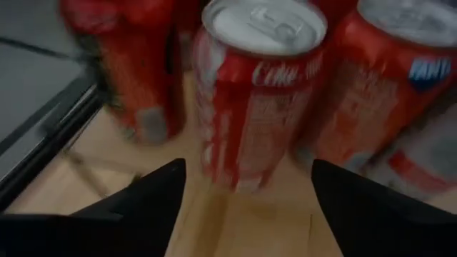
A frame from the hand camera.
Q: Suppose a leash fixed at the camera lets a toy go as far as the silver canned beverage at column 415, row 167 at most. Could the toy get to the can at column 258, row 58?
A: yes
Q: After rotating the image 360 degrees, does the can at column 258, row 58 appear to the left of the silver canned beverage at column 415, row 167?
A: yes
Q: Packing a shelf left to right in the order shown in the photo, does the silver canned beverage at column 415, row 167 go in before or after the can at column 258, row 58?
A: after
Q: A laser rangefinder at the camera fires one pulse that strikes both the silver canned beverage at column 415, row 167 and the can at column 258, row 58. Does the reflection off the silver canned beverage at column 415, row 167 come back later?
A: yes
